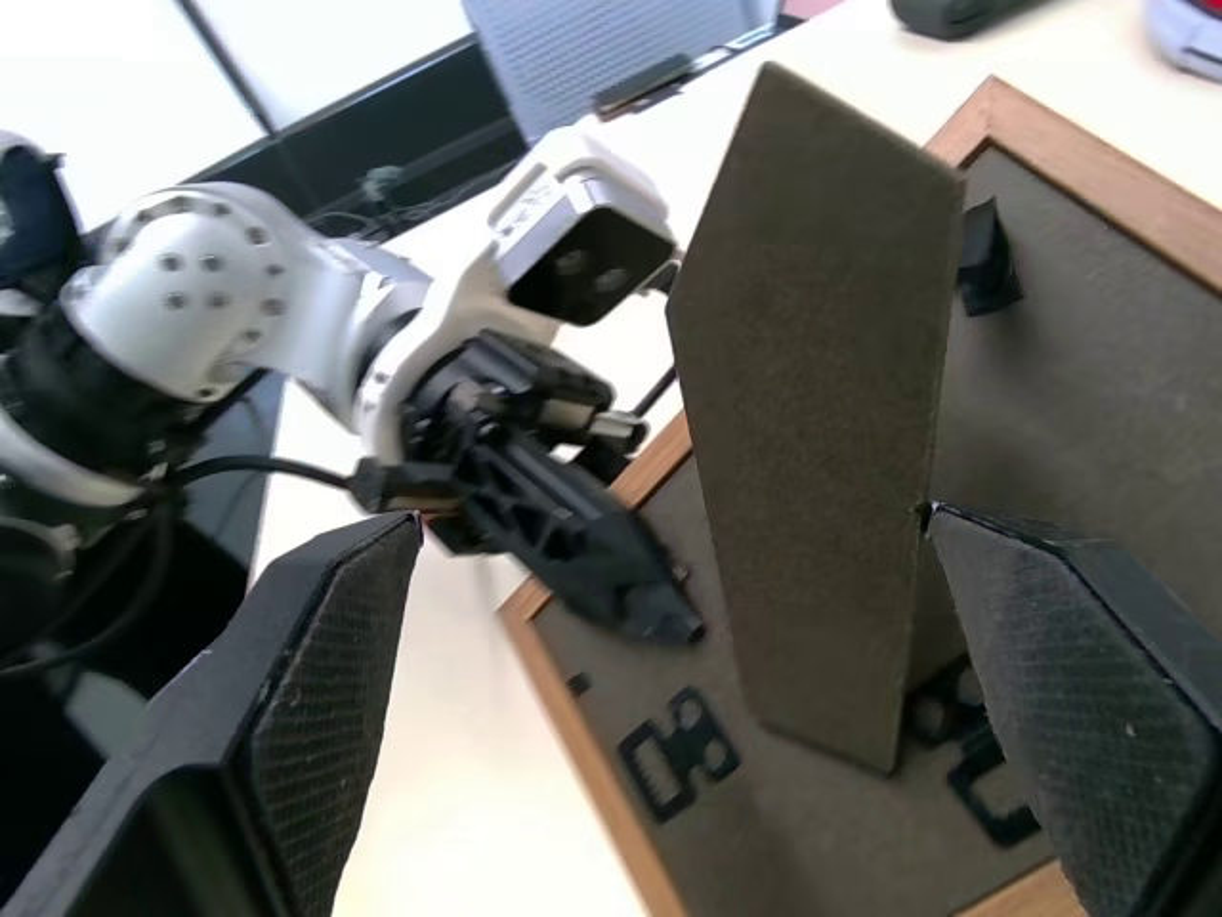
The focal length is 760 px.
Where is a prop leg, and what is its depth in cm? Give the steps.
Location: (821, 402)
Edge pixels: (686, 413), (936, 422)
Size in the image = √((936 - 686)² + (422 - 413)²) = 250 px
Physical size ≈ 3.7 cm
Distance = focal length · physical size / size in the image = 760 · 3.7 / 250 = 11.2 cm
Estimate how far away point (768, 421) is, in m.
0.115
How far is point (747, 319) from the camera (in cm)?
10.9
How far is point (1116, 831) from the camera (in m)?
0.066
